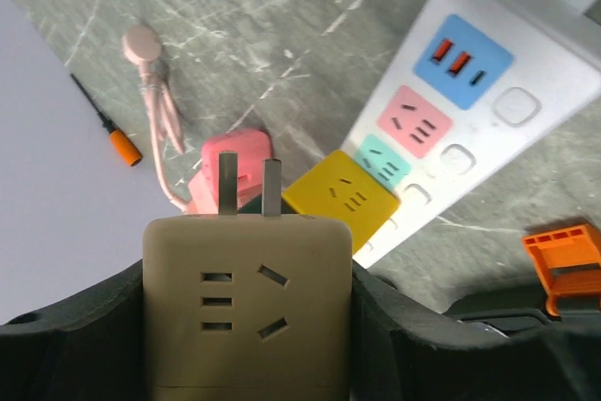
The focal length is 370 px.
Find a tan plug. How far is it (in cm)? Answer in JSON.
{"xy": [248, 276], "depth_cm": 9.5}
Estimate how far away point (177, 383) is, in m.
0.095
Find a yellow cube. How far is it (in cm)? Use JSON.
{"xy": [343, 194], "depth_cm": 24.3}
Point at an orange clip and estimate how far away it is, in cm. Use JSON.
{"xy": [575, 263], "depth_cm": 21.6}
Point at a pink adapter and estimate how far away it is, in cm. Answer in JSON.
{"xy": [252, 150], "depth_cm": 34.8}
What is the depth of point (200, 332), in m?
0.095
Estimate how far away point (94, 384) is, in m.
0.077
